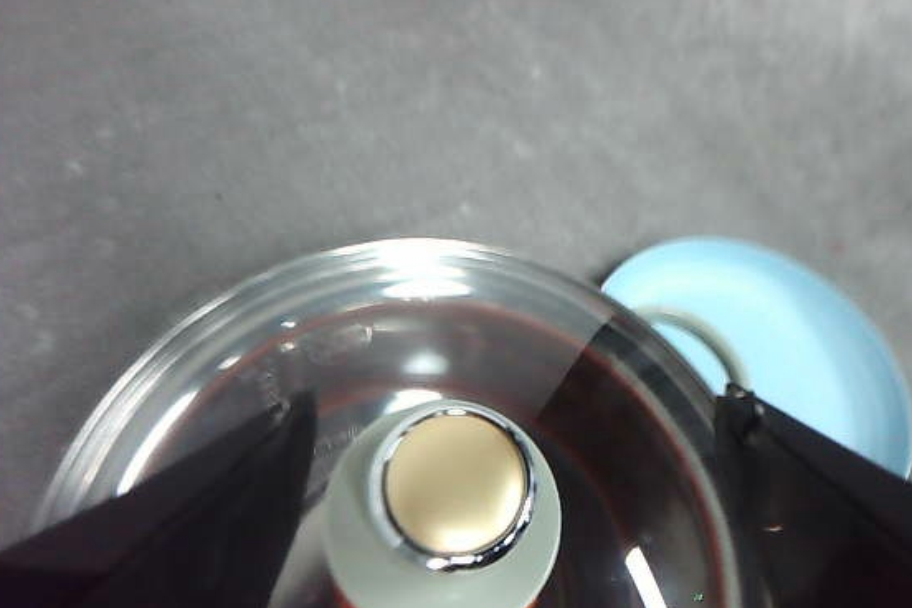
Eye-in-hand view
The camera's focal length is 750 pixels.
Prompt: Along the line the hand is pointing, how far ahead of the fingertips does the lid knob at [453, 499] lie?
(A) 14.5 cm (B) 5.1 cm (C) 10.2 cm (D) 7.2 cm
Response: B

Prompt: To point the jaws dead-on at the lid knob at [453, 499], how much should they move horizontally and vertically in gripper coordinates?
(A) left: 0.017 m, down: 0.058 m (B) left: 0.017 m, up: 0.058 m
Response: A

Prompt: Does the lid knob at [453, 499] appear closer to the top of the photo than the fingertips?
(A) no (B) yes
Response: A

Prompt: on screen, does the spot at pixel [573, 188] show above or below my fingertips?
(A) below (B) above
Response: B

